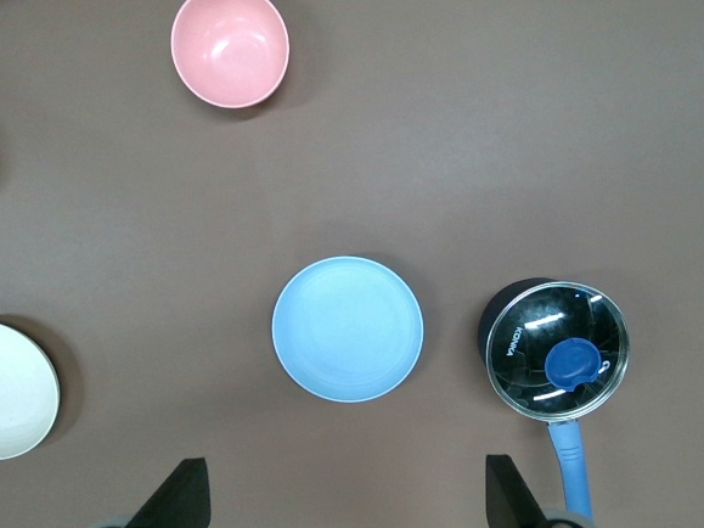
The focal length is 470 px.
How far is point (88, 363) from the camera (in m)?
0.656
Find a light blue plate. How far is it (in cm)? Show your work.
Position in the image: (348, 329)
Endpoints: (271, 329), (423, 329)
Apparent span = 423 − 271 = 152 px
Real span ≈ 20.1 cm
Depth = focal length × real span ÷ apparent span = 470 × 20.1 ÷ 152 = 62.2 cm
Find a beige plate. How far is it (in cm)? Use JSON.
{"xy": [11, 389], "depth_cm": 64.0}
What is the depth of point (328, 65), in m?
0.586
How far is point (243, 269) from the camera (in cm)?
63.3
